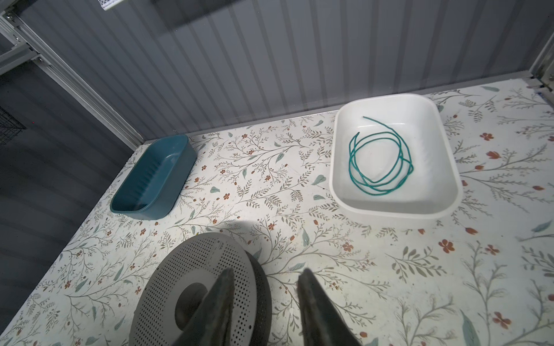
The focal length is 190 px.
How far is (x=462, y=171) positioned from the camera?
316 mm

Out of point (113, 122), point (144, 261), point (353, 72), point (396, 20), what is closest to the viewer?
point (396, 20)

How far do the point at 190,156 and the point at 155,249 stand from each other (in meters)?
0.239

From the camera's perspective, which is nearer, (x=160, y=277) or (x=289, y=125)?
(x=160, y=277)

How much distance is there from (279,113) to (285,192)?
287 mm

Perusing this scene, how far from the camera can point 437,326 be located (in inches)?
8.96

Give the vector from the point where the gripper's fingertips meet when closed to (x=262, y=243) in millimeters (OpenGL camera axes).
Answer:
(-8, -80, -269)

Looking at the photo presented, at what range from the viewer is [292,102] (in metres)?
0.569

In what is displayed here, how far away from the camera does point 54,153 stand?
0.597 meters

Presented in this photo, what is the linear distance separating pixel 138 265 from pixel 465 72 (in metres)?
0.833

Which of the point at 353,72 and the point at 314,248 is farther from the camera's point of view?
the point at 353,72

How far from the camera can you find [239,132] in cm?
60.2

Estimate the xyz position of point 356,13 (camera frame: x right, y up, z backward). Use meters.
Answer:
(0.180, 0.292, -0.388)

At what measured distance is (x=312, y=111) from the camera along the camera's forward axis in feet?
1.792

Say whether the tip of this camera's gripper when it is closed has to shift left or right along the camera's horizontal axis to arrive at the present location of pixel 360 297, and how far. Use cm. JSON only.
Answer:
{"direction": "right", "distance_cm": 13.1}

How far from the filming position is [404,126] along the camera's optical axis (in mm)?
393

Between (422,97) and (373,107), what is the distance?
78 millimetres

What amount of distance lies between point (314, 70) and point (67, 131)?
788 mm

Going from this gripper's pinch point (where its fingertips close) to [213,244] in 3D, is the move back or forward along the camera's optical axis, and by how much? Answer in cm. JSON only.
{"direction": "forward", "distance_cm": 22.5}

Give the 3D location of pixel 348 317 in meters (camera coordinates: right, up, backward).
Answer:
(0.110, -0.187, -0.260)

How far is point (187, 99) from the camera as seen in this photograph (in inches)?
24.92

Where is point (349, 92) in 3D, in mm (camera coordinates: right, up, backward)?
(219, 189, -515)

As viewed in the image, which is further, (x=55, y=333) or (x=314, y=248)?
(x=55, y=333)

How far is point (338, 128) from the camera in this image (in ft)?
1.268

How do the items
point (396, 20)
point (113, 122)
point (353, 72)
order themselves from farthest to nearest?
point (113, 122) → point (353, 72) → point (396, 20)

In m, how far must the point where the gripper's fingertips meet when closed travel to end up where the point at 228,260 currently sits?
0.223

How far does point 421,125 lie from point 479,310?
27.0 cm
